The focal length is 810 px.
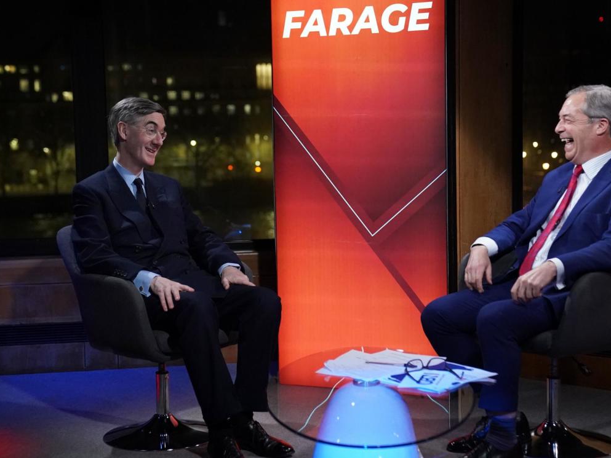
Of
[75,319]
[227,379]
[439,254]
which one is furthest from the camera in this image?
[75,319]

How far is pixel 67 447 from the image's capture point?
333cm

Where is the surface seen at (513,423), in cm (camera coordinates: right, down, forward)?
(73, 68, 281)

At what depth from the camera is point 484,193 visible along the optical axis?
4143 millimetres

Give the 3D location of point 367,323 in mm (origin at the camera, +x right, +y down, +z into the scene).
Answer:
(303, 467, 3991)

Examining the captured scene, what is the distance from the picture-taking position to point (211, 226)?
5.01 metres

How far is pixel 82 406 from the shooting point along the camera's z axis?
3.93 m

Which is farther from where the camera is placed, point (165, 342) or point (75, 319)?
point (75, 319)

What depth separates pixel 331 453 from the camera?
2.26 meters

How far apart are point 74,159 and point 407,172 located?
6.77 feet

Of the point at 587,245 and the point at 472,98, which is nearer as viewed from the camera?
the point at 587,245

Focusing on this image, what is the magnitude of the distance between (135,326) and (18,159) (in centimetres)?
220

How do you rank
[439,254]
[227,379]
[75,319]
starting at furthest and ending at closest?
[75,319]
[439,254]
[227,379]

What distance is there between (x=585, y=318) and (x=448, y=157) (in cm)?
121

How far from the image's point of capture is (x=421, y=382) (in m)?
2.37

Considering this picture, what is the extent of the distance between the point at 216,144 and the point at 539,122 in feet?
6.32

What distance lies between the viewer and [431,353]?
3.93 metres

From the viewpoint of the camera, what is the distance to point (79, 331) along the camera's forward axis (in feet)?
15.2

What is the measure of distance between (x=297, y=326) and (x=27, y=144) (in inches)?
79.4

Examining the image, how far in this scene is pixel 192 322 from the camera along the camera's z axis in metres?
3.04

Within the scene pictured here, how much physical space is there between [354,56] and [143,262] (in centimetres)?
144

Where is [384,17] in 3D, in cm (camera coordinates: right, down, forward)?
(38, -101, 388)

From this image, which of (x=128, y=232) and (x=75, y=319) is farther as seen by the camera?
(x=75, y=319)
